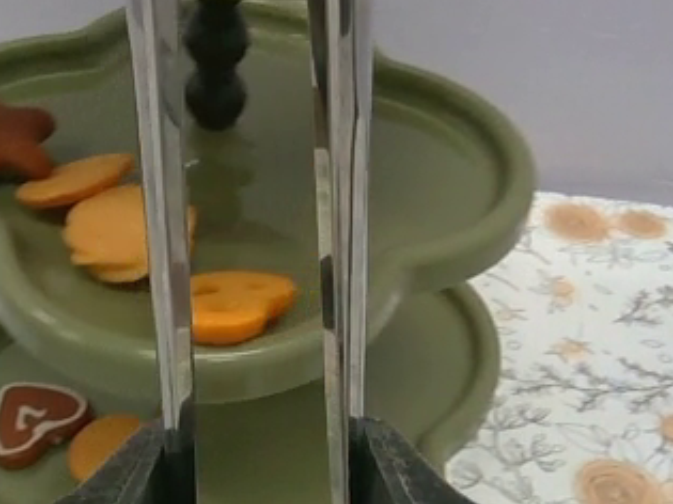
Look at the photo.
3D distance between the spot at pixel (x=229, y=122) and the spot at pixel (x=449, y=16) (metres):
0.23
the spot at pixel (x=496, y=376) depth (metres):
0.41
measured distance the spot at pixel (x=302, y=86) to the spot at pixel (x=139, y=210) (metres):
0.13
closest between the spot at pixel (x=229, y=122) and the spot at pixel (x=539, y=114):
spot at pixel (x=229, y=122)
